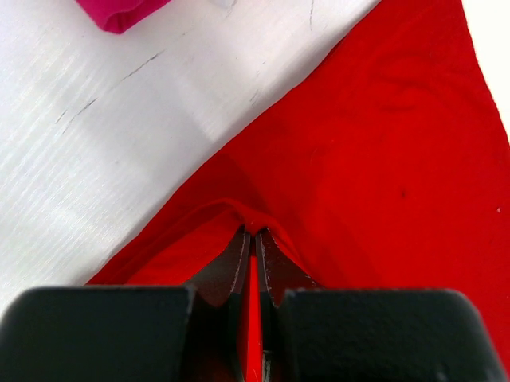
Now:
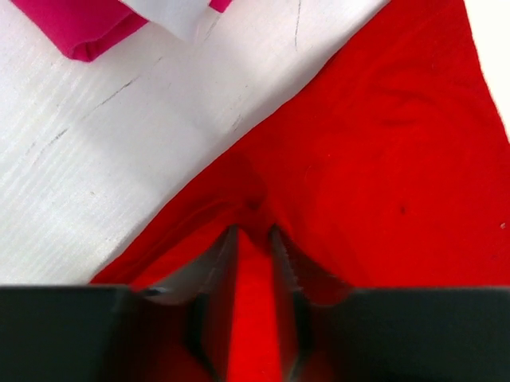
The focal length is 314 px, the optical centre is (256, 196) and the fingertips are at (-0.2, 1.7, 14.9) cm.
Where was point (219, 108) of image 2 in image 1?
[237, 85]
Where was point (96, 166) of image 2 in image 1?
[119, 139]
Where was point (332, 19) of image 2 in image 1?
[345, 1]
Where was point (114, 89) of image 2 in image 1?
[140, 62]
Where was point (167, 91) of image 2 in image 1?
[189, 65]
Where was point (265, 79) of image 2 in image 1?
[281, 57]
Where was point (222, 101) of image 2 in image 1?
[240, 77]
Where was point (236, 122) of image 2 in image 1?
[253, 97]
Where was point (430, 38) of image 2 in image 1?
[429, 27]
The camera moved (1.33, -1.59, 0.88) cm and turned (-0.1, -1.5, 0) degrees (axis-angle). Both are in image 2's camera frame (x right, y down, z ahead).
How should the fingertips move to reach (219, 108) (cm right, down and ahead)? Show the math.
Same point in image 1: (237, 85)
Lens distortion: small
Without the rotation = (237, 85) rotated by (0.1, 1.5, 0) degrees = (245, 85)
Shift in x = 245 − 219 = 26 px
Pixels from centre = 245 − 256 = -11 px
Depth = (focal length × move right − pixels from centre × move ahead) / shift = (314 × 1.33 − (-11) × 0.88) / 26 = (417.62 − (-9.68)) / 26 = 427.3 / 26 = 16.4 cm
Right of the camera = (x − centre x) × depth / focal length = (219 − 256) × 16.4 / 314 = -1.9 cm
Down from the camera = (y − centre y) × depth / focal length = (108 − 196) × 16.4 / 314 = -4.6 cm
From the fingertips = (right, down, depth) − fingertips = (-1.9, -4.6, 16.4) − (-0.2, 1.7, 14.9) = (-1.7, -6.3, 1.5) cm
Between the fingers? no
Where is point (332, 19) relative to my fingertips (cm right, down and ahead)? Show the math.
Same point in image 1: (345, 1)
Lens distortion: small
Without the rotation = (345, 1) rotated by (0.1, 1.5, 0) degrees = (354, -1)
Shift in x = 354 − 332 = 22 px
Pixels from centre = 354 − 256 = 98 px
Depth = (focal length × move right − pixels from centre × move ahead) / shift = (314 × 1.33 − 98 × 0.88) / 22 = (417.62 − 86.24) / 22 = 331.38 / 22 = 15.1 cm
Right of the camera = (x − centre x) × depth / focal length = (332 − 256) × 15.1 / 314 = 3.7 cm
Down from the camera = (y − centre y) × depth / focal length = (19 − 196) × 15.1 / 314 = -8.5 cm
From the fingertips = (right, down, depth) − fingertips = (3.7, -8.5, 15.1) − (-0.2, 1.7, 14.9) = (3.9, -10.2, 0.2) cm
Between the fingers? no
